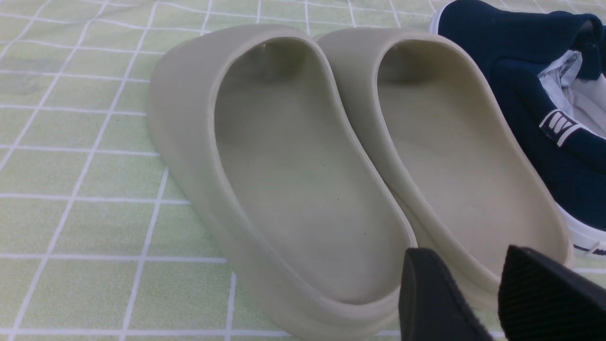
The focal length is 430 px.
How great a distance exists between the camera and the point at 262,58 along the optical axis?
0.972ft

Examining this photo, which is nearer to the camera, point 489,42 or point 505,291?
point 505,291

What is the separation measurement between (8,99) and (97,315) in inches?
7.96

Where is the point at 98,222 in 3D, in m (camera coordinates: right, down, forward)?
(-0.127, 0.029, 0.264)

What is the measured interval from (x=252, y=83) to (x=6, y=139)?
17.6 centimetres

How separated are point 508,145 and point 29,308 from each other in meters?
0.31

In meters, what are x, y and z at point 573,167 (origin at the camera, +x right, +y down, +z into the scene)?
(0.178, -0.005, 0.286)

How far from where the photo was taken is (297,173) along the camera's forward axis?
27.2 centimetres

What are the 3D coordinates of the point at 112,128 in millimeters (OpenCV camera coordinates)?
(-144, -36, 321)

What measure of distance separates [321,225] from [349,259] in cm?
2.7

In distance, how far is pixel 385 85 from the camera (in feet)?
1.10

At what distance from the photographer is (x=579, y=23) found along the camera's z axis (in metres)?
0.32

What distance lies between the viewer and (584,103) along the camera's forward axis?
0.39 meters

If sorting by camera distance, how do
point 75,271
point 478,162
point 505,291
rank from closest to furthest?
point 505,291
point 75,271
point 478,162

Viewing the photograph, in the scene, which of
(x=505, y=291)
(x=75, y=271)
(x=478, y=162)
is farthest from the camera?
(x=478, y=162)

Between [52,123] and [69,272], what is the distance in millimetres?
131

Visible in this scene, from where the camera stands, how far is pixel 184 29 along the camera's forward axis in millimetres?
427

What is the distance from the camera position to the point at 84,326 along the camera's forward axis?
8.72 inches

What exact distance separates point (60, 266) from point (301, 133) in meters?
0.16

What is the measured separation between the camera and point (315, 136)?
0.27 m

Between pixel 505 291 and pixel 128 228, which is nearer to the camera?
pixel 505 291

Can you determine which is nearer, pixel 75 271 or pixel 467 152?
pixel 75 271

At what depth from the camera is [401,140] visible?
12.85 inches
